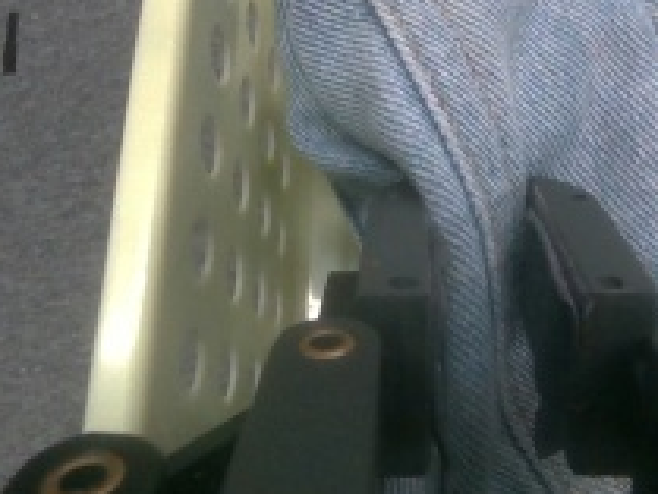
Camera distance of the surface at (527, 36)? Tell me briefly.
Answer:
About 0.090 metres from the camera.
Please estimate how far the surface at (527, 36) lies from the surface at (606, 473). Tell me briefly.
Answer:
About 0.057 metres apart.
Of the surface at (606, 473) and the surface at (215, 143), which is a longer way from the camera? Tell me briefly.
Answer:
the surface at (215, 143)
what is distance of the surface at (240, 20) to the camera
Tell me briefly.
Answer:
Close to 0.095 metres.
